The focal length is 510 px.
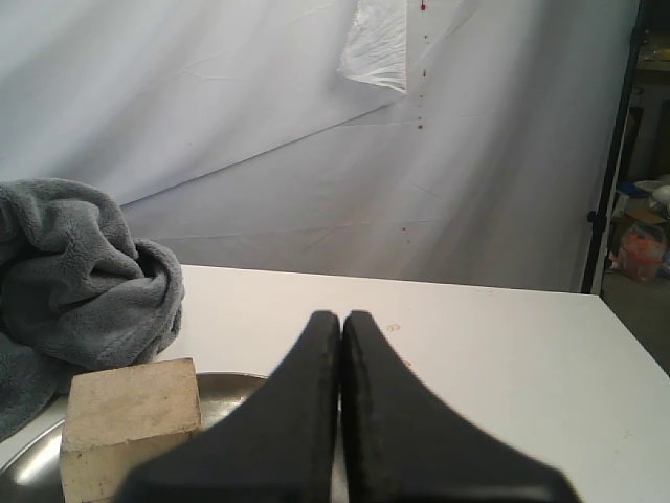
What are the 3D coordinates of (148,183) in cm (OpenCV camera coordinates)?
(-43.3, -10.8, 120.8)

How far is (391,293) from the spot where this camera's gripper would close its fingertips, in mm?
572

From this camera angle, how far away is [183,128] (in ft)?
3.83

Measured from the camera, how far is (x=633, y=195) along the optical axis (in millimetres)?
3308

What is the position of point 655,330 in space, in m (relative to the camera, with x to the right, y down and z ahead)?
(1.496, 0.466, 2.423)

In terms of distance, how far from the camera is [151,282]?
50.0 centimetres

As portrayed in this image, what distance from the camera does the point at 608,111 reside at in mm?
1201

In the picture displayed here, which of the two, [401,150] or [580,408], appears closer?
[580,408]

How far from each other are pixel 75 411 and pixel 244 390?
0.539 feet

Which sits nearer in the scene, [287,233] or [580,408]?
[580,408]

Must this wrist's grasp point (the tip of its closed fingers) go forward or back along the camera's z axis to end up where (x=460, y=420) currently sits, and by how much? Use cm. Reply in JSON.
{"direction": "back", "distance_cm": 4.8}

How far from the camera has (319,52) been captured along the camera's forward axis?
113.7 centimetres

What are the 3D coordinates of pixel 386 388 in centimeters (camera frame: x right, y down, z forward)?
(0.8, 2.5, 8.2)

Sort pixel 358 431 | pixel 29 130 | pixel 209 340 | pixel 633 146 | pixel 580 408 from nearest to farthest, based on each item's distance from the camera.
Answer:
pixel 358 431 → pixel 580 408 → pixel 209 340 → pixel 29 130 → pixel 633 146

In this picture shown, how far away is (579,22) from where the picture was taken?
1.14 metres

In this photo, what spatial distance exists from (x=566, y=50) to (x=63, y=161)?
1159 millimetres

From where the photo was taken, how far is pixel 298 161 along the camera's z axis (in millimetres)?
1211

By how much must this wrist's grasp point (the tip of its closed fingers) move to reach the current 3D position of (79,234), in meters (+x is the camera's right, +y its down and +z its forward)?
(-0.210, -0.031, 0.305)

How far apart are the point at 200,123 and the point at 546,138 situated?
31.67 inches

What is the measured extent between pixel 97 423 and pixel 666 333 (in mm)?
2694

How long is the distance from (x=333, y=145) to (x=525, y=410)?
0.83m

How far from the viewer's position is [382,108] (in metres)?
1.19

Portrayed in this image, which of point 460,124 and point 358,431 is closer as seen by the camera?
point 358,431

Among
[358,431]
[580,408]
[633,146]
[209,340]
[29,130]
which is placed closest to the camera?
[358,431]

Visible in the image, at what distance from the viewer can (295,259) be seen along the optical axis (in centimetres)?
129.1

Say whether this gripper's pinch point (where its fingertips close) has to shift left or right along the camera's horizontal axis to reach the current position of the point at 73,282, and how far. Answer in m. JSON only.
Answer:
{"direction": "left", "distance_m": 0.216}

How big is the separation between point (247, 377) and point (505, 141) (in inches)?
37.68
